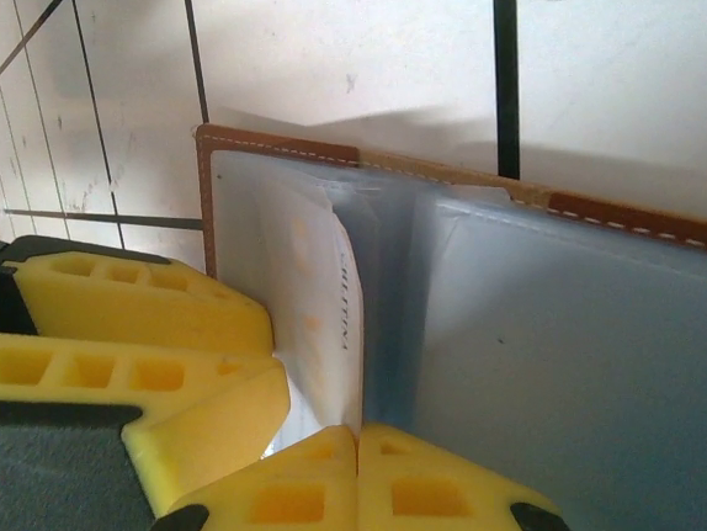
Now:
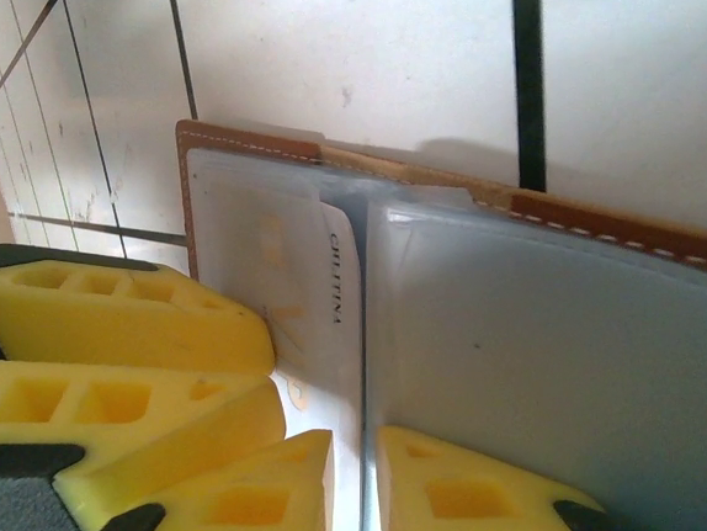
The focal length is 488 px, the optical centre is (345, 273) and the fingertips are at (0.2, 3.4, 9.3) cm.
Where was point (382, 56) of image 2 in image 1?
[383, 47]
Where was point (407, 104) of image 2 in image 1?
[403, 89]
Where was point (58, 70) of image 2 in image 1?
[61, 68]
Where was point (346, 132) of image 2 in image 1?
[349, 116]
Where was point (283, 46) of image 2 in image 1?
[293, 39]
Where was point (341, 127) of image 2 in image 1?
[344, 111]
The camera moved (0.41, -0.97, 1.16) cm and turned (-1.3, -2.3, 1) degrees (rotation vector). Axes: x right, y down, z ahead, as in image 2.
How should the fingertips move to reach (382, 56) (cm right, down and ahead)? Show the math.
Match in image 1: (383, 47)
Lens distortion: small
With the camera's turn undone = (383, 47) rotated by (1.3, 2.3, -1) degrees = (399, 32)
Shift in y = 32 − 56 = -24 px
Pixels from centre = 32 − 273 = -241 px
Depth = (focal length × move down − pixels from centre × move ahead) / shift = (488 × (-0.97) − (-241) × 1.16) / (-24) = (-473.36 − (-279.56)) / (-24) = -193.8 / (-24) = 8.1 cm
Right of the camera = (x − centre x) × depth / focal length = (382 − 345) × 8.1 / 488 = 0.6 cm
Down from the camera = (y − centre y) × depth / focal length = (56 − 273) × 8.1 / 488 = -3.6 cm
From the fingertips = (right, down, depth) − fingertips = (0.6, -3.6, 8.1) − (0.2, 3.4, 9.3) = (0.4, -7.0, -1.2) cm
Would the fingertips close on that exact spot? no
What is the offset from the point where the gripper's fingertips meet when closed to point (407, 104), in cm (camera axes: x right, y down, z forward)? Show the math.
Match in image 1: (403, 89)
Lens distortion: small
With the camera's turn undone = (403, 89) rotated by (1.3, 2.3, -1) degrees = (420, 74)
Shift in y = 74 − 104 = -30 px
Pixels from centre = 74 − 273 = -199 px
Depth = (focal length × move down − pixels from centre × move ahead) / shift = (488 × (-0.97) − (-199) × 1.16) / (-30) = (-473.36 − (-230.84)) / (-30) = -242.52 / (-30) = 8.1 cm
Right of the camera = (x − centre x) × depth / focal length = (407 − 345) × 8.1 / 488 = 1.0 cm
Down from the camera = (y − centre y) × depth / focal length = (104 − 273) × 8.1 / 488 = -2.8 cm
From the fingertips = (right, down, depth) − fingertips = (1.0, -2.8, 8.1) − (0.2, 3.4, 9.3) = (0.8, -6.2, -1.2) cm
Would the fingertips close on that exact spot? no
